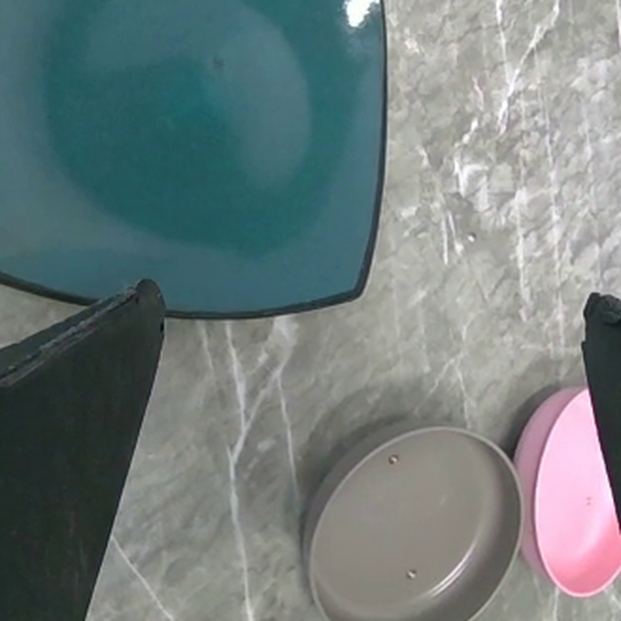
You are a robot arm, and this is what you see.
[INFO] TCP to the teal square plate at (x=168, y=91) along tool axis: 166 mm.
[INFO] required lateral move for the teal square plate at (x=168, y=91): Left.
